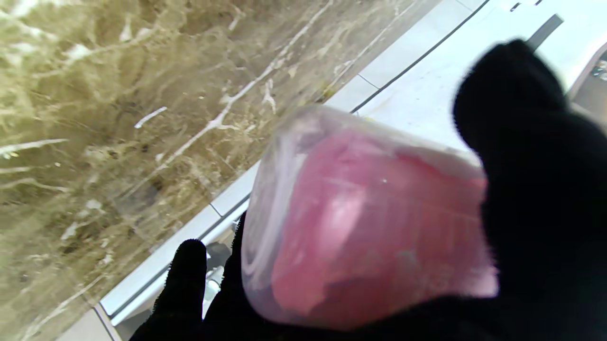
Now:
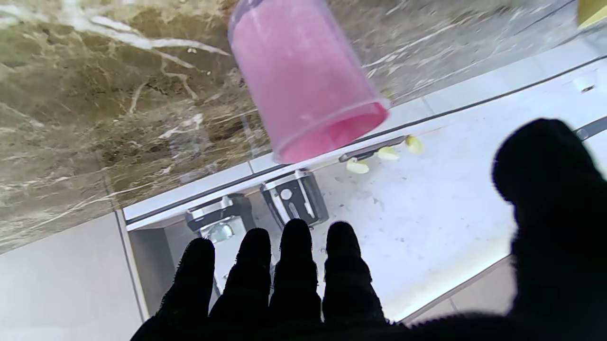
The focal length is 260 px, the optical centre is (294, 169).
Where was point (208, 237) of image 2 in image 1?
hidden
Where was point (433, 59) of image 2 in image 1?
[332, 45]
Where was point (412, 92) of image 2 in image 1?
[336, 80]
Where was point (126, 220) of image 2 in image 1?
[108, 315]
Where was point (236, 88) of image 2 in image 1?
[111, 162]
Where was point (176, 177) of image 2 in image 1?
[128, 259]
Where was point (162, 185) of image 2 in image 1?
[118, 272]
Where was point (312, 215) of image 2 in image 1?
hidden
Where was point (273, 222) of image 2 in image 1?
hidden
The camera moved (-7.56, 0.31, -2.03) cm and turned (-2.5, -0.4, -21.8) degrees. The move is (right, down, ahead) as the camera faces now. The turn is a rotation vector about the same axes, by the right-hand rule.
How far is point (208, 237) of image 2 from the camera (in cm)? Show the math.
Same point in image 1: hidden, so can't triangulate
Estimated depth ~ 46.9 cm
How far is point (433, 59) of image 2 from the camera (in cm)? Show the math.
Same point in image 1: (332, 45)
Lens distortion: small
With the camera's turn undone = (332, 45) rotated by (2.5, 0.4, 21.8) degrees = (381, 55)
Shift in x = 381 - 433 = -52 px
Pixels from centre = 381 - 294 = 87 px
Depth = (focal length * move right - pixels from centre * move ahead) / shift = (260 * (-7.56) - 87 * (-2.03)) / (-52) = (-1965.6 - (-176.61)) / (-52) = -1788.99 / (-52) = 34.4 cm
